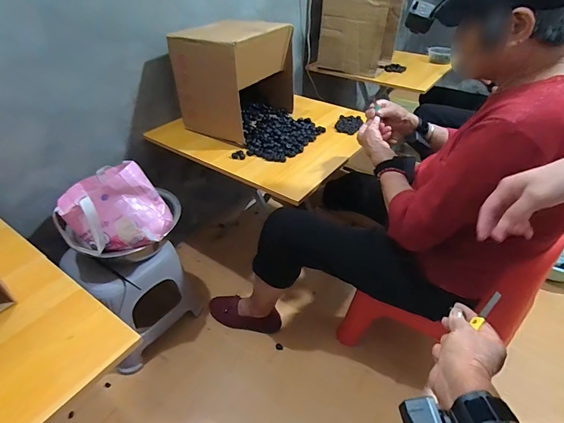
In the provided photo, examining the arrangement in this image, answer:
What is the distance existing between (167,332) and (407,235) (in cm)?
77.8

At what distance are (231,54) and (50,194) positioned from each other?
61.2cm

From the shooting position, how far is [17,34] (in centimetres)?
85.3

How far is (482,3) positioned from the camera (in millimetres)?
567

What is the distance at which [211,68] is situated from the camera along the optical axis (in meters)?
0.97

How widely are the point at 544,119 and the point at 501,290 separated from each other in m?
0.38

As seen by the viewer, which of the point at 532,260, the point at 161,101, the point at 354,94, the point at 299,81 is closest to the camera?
the point at 532,260

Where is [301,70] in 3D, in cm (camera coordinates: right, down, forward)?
(9.5, -70.3, 174.3)

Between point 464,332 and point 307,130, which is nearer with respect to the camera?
point 464,332

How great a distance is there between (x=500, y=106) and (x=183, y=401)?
0.99 m

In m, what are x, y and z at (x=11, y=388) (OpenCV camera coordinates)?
(-0.378, 0.247, 0.487)

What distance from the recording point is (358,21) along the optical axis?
61.27 inches

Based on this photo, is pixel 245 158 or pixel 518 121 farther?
pixel 245 158

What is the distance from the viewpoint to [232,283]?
145.4 centimetres

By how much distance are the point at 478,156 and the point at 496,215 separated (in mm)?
159

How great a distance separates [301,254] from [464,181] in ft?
1.49

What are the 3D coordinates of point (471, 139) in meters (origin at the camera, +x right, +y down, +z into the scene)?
(0.324, -0.123, 0.596)

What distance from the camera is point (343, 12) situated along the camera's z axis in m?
1.56

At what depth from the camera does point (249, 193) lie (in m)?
1.44

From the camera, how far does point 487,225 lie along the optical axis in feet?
1.54

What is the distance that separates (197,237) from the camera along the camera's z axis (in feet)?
4.66

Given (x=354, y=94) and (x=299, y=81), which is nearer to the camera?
(x=299, y=81)

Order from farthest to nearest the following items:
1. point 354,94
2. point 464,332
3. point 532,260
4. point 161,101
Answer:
point 354,94
point 161,101
point 532,260
point 464,332
